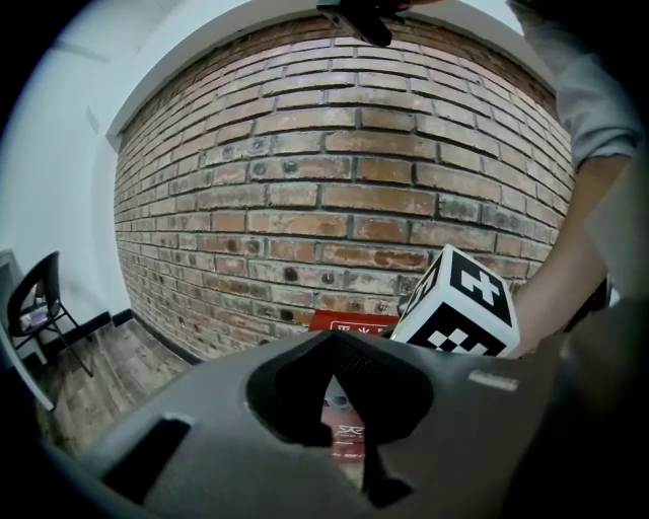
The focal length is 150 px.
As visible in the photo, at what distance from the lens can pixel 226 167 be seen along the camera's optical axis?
31.6 centimetres

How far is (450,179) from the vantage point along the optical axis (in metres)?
0.252

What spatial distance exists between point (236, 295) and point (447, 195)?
0.581 m

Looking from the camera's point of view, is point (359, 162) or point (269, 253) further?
point (269, 253)

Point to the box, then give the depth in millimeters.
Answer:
(350,322), 295 millimeters

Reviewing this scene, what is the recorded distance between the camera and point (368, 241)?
309 mm

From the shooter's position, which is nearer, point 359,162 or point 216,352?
point 359,162

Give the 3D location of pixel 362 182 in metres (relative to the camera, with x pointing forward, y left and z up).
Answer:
(0.284, -0.069, 0.150)

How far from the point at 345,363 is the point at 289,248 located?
0.927 ft

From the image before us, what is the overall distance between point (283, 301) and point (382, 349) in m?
0.335

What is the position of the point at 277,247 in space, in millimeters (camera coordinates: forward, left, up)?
(342, 117, 23)

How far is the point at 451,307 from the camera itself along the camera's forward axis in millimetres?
68

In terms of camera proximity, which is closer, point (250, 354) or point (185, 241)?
point (250, 354)

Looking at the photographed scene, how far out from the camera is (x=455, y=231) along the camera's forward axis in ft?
0.897

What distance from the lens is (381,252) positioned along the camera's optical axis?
30.9 centimetres

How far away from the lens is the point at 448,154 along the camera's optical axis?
0.239 metres

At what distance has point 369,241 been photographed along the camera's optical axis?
30.9 centimetres

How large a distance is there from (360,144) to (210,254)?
1.563 feet
